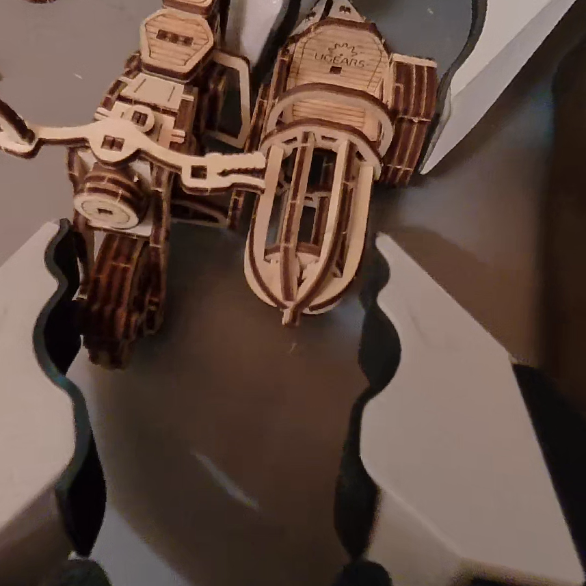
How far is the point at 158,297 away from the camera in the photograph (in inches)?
5.35

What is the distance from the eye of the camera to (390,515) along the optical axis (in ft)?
0.233

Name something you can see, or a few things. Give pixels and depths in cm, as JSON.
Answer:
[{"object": "wooden motorcycle", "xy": [163, 110], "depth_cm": 12.6}, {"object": "wooden sidecar", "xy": [319, 167], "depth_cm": 14.8}]

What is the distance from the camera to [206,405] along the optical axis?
0.157m

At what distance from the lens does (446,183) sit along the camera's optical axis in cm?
19.6

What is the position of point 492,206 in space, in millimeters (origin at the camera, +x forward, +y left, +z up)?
(196, -66, 30)

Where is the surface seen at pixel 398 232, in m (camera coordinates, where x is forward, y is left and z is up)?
(0.186, -0.033, 0.020)

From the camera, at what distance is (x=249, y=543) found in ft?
0.488

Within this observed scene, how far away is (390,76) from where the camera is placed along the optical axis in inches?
6.10

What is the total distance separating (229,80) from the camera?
0.160 meters

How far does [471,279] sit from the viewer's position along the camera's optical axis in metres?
0.187
